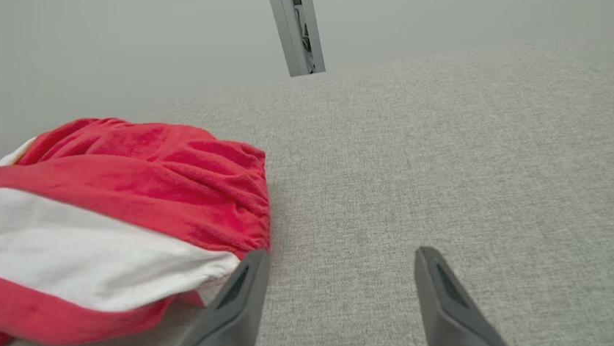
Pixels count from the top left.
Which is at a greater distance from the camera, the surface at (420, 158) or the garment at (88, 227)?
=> surface at (420, 158)
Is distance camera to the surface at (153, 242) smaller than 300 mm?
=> yes
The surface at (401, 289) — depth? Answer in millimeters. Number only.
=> 142
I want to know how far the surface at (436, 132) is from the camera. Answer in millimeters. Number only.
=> 229
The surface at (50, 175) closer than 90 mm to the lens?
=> no
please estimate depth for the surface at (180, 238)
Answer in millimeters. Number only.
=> 139
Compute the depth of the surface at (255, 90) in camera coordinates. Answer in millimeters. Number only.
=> 370
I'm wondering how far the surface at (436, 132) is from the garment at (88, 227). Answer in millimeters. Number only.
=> 193
